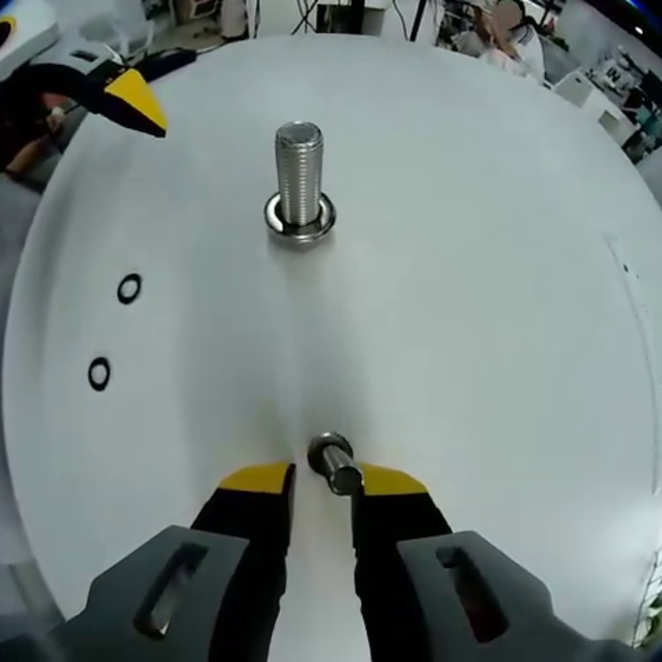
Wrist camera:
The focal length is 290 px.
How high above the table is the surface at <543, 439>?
It's 0.000 metres up.
